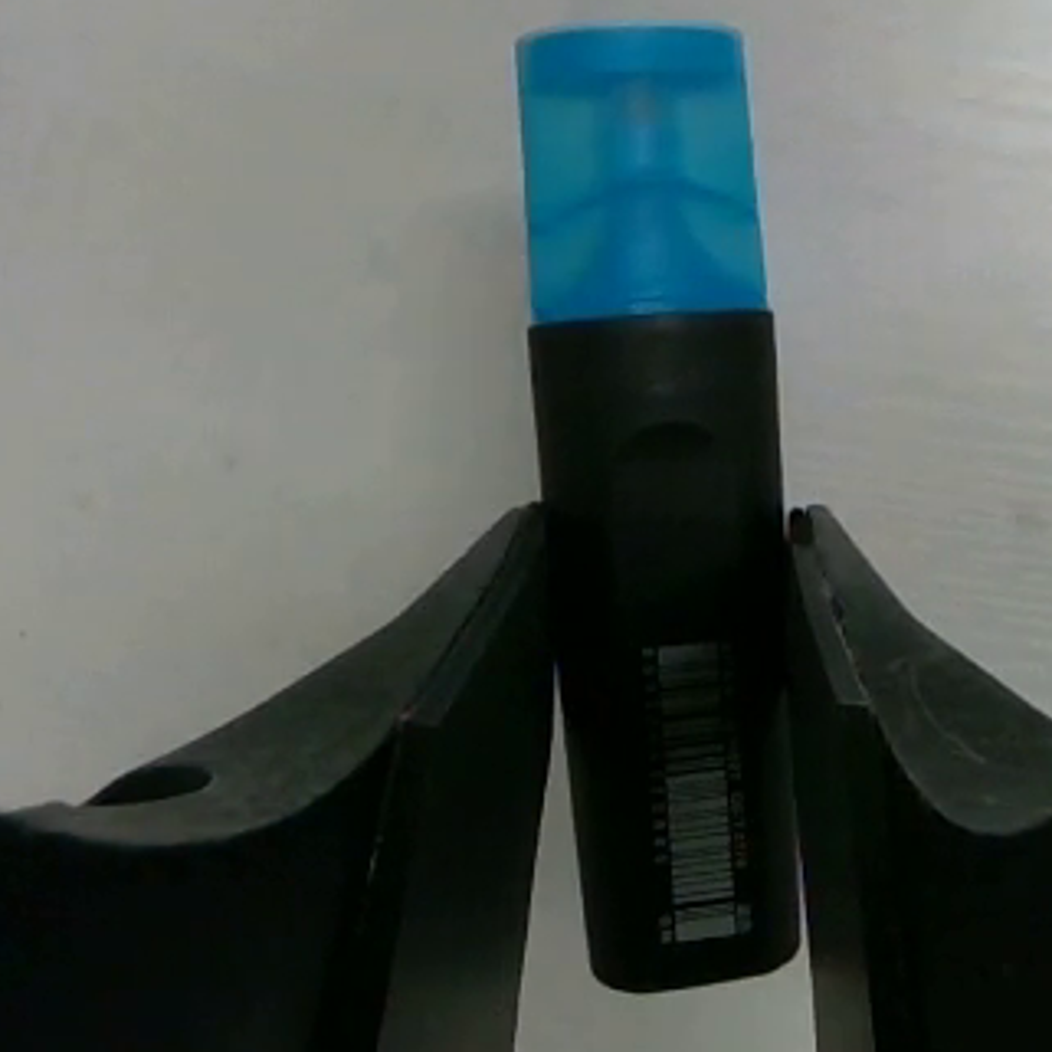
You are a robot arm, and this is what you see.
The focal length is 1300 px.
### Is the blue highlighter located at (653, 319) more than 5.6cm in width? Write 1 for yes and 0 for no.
0

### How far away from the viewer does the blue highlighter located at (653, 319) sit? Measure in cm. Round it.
The blue highlighter located at (653, 319) sits about 13cm away.

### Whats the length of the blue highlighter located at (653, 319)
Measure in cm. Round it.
Estimated 10cm.

